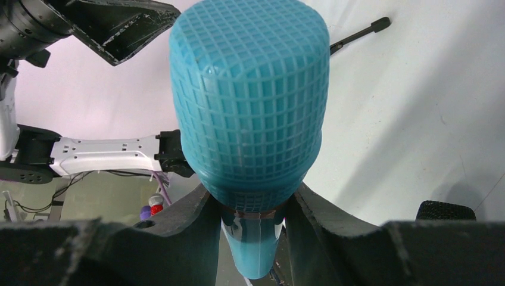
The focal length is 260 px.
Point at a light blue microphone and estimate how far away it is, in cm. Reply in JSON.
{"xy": [249, 50], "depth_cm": 5.7}
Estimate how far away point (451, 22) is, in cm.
27.7
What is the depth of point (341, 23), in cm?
40.4
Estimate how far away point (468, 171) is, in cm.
23.8
